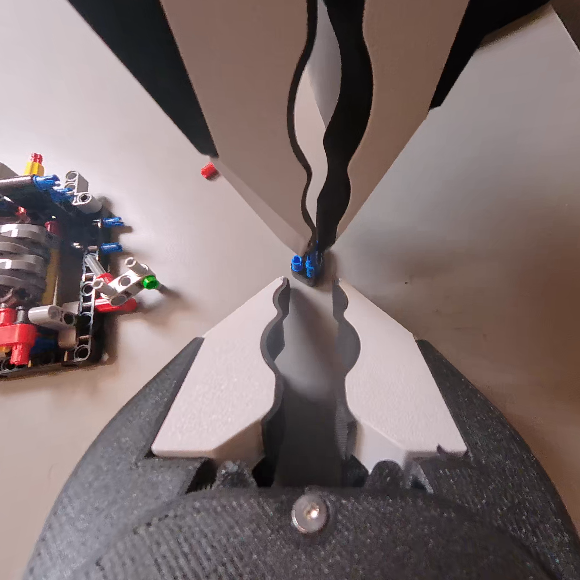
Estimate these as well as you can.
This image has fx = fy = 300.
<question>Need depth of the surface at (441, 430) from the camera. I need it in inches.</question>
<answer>2.5 inches</answer>
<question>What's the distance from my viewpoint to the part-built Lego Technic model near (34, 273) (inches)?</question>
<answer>5.7 inches</answer>
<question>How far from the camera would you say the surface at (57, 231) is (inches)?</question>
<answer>6.8 inches</answer>
